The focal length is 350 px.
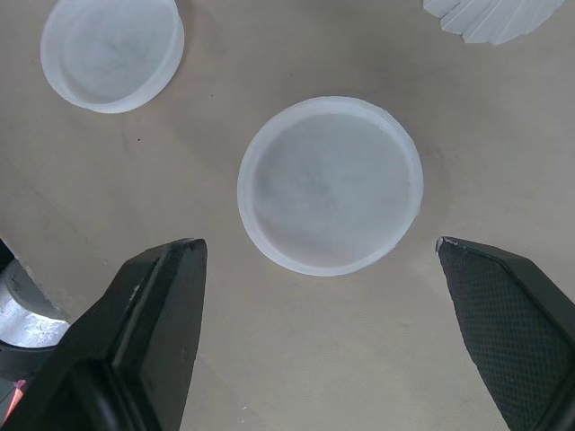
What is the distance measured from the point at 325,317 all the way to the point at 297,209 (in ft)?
0.134

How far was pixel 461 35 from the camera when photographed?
0.462ft

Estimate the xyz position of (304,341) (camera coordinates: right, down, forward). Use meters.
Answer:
(0.005, 0.045, 0.128)

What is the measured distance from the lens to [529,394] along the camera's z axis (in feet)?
0.213

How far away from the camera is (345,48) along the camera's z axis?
0.487 feet

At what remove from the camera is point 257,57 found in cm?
15.4

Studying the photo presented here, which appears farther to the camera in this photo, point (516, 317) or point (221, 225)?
point (221, 225)

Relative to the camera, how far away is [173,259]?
78 millimetres

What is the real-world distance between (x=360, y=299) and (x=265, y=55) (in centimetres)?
11.0

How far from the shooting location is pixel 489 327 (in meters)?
0.078

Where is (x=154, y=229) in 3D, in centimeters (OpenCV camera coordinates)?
(-5.6, 0.5, 14.6)

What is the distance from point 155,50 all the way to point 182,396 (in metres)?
0.151

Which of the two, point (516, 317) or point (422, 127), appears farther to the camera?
point (422, 127)

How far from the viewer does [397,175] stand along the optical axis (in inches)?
5.14

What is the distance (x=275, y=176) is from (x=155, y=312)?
85mm

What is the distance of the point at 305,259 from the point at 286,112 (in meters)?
0.061

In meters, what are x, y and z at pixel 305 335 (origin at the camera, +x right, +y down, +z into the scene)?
(0.005, 0.043, 0.128)

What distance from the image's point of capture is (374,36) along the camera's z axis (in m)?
0.148

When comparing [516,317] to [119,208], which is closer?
[516,317]

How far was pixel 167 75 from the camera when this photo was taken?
0.522 feet

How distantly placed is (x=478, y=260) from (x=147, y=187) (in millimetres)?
127
